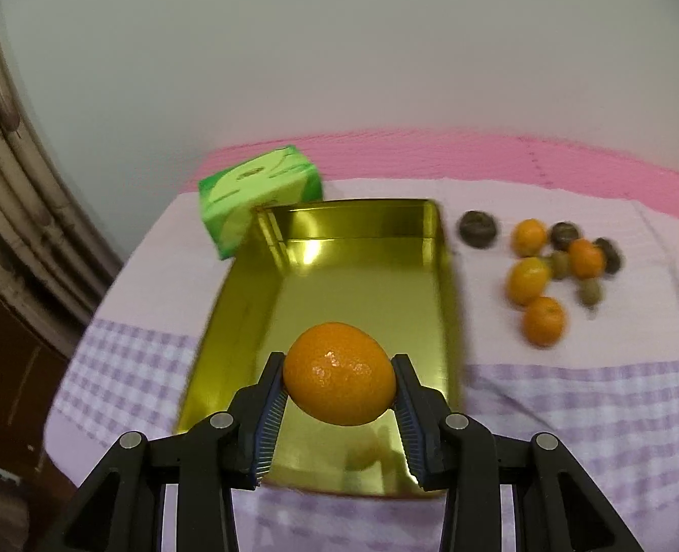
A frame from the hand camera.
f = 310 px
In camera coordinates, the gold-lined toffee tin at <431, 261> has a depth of 0.285 m.
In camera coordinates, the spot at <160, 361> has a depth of 0.260 m.
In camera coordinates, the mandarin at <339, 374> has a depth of 0.096 m.
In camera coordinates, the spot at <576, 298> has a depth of 0.228 m.
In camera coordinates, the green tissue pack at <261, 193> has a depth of 0.306 m.
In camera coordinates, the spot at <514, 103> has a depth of 0.385 m.
